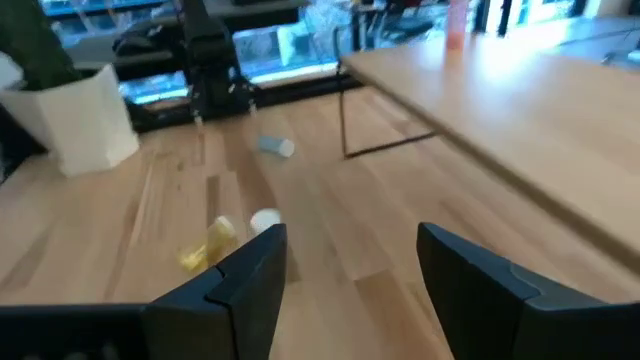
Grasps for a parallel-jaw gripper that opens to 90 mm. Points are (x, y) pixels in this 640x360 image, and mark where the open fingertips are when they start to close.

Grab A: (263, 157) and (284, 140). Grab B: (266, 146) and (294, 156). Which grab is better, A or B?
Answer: A

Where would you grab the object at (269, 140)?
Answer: [[255, 141], [295, 156]]

